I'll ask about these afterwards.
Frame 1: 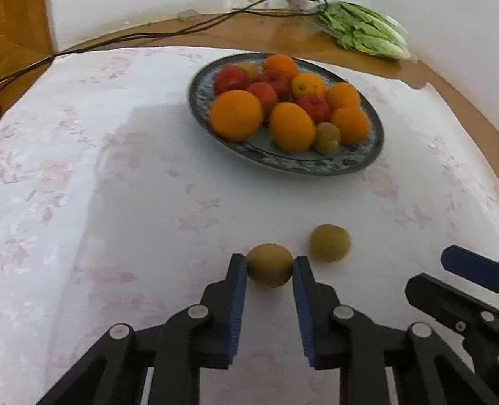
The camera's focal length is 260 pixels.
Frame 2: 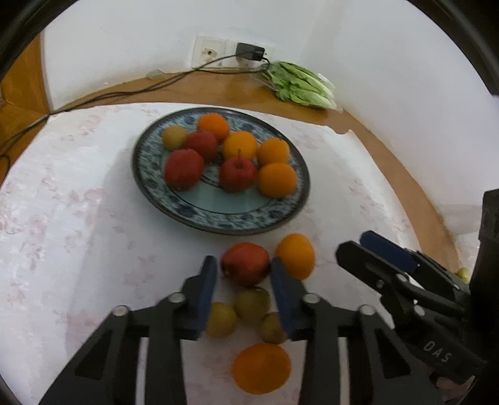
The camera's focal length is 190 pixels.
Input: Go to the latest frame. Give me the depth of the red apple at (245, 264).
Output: Around 11.0 centimetres.
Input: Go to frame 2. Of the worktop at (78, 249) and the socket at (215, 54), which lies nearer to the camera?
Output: The worktop.
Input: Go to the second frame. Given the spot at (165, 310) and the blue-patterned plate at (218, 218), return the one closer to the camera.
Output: The spot at (165, 310).
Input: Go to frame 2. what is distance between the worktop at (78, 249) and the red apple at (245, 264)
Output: Around 12.7 centimetres.
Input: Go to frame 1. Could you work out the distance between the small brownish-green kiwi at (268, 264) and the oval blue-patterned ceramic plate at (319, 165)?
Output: Around 9.2 centimetres.
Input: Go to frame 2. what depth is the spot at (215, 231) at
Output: Around 12.6 centimetres.
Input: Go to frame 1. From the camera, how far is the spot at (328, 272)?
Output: Around 14.6 centimetres.
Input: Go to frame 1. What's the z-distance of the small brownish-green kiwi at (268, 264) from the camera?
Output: Around 11.9 centimetres.
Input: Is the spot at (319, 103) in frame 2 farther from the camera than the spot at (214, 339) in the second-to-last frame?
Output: Yes.
